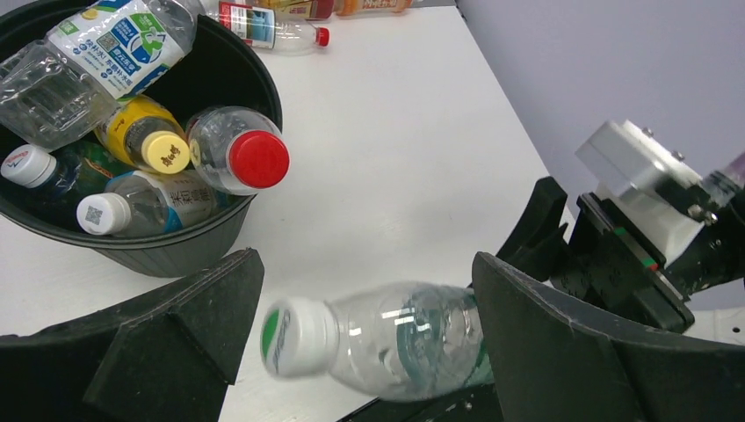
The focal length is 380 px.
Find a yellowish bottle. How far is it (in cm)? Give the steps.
Pixel: (141, 135)
Edge pixels: (125, 162), (173, 117)
Size in pixels = sqrt((173 - 125)^2 + (162 - 117)^2) = 66 px
Physical size ≈ 5.2 cm
Depth = focal length * physical size / size in pixels = 380 * 5.2 / 66 = 29.9 cm
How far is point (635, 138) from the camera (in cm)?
18.1
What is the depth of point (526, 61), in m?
0.87
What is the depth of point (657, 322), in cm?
18.9
